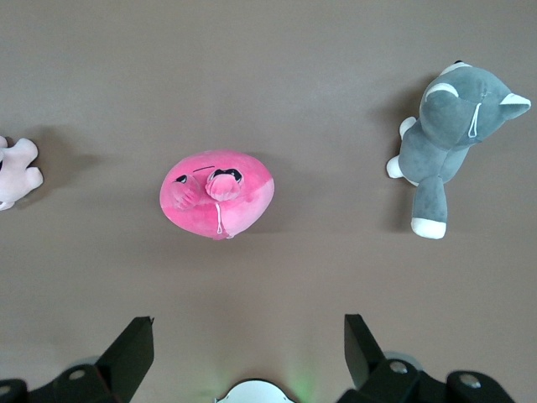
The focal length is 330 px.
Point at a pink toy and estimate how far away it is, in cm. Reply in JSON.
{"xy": [216, 192], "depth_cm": 43.4}
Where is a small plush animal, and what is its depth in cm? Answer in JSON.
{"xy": [466, 102], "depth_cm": 43.8}
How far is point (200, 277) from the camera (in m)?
0.666
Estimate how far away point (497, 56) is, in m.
0.559
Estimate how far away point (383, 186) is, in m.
0.614
